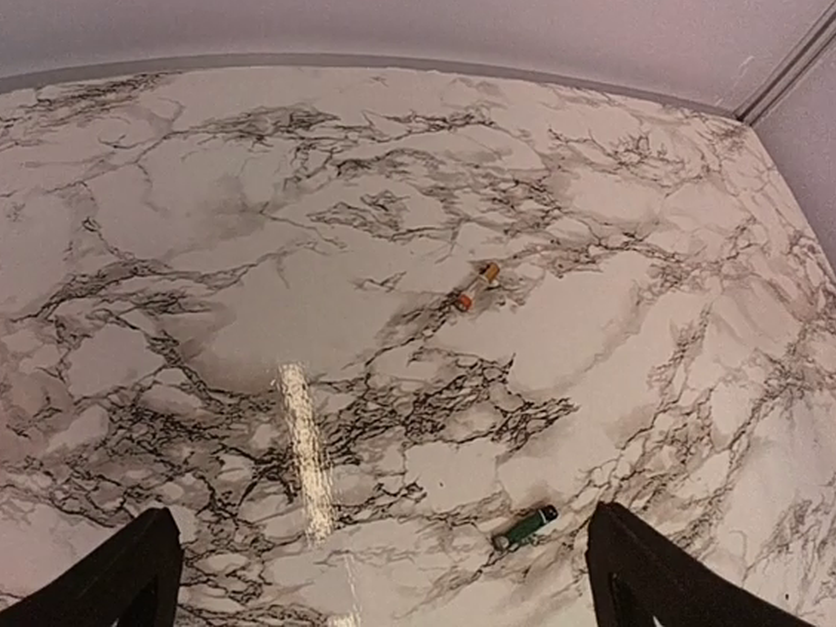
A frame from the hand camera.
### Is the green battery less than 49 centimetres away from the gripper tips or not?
Yes

